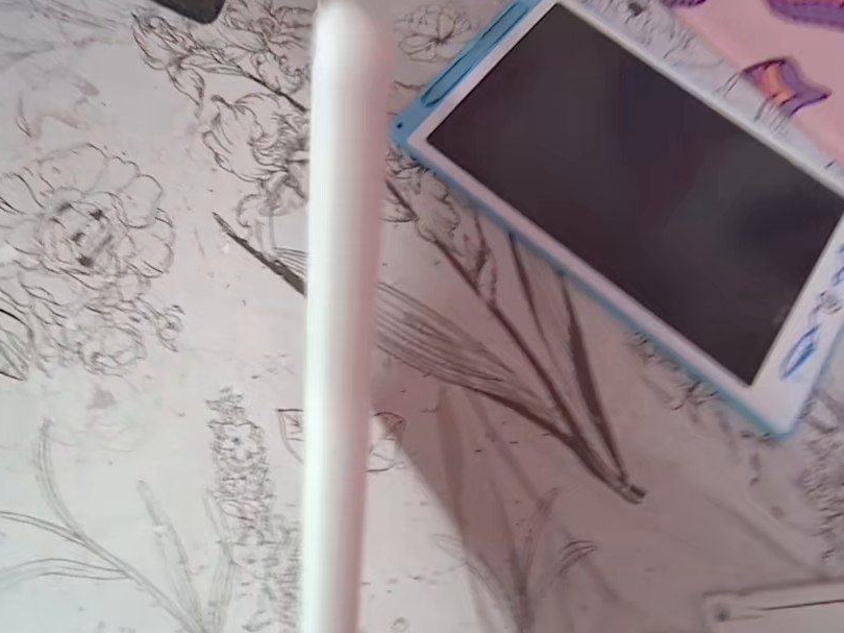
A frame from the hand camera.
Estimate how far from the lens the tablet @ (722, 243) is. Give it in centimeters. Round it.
roughly 44 cm
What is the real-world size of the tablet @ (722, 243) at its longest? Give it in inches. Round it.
roughly 11 in
